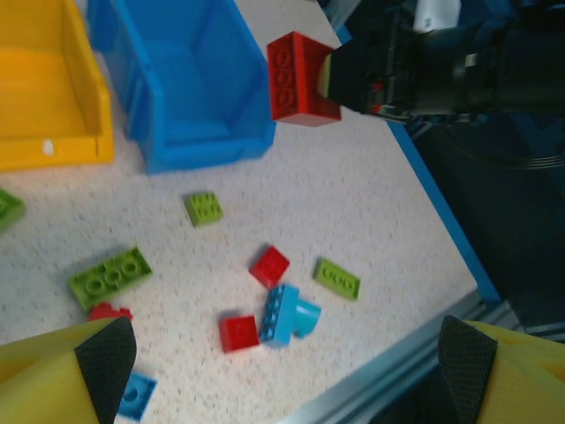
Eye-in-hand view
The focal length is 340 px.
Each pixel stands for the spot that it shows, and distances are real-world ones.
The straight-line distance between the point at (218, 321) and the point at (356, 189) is 31.5 cm.
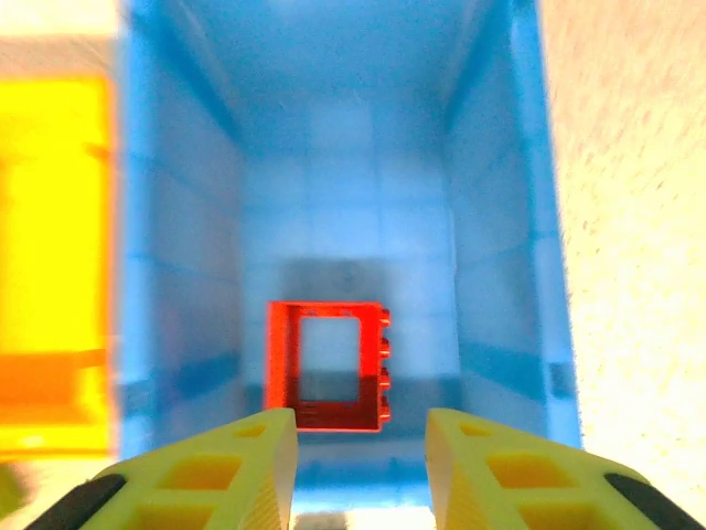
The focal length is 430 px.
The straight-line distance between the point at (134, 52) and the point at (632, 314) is 28.4 cm.
